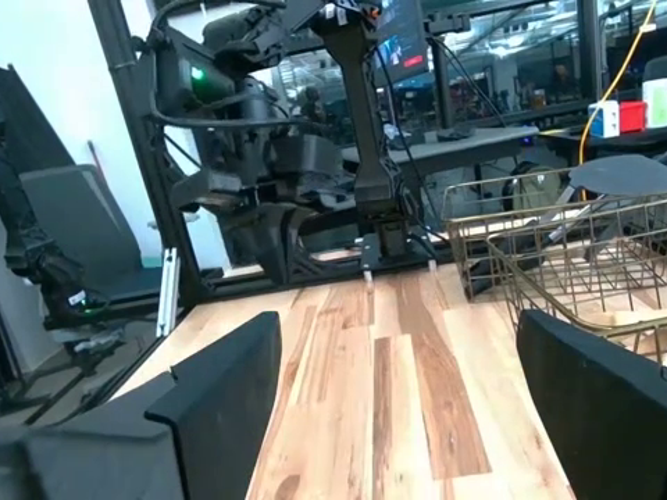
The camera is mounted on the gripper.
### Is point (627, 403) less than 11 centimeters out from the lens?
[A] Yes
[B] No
A

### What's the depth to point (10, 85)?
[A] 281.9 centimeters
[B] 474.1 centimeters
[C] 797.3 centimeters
A

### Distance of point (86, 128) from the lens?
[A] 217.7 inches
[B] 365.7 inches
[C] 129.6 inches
C

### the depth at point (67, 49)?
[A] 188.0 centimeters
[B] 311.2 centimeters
B

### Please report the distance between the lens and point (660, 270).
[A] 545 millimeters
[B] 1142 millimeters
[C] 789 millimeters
A

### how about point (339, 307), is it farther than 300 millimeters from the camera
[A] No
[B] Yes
B

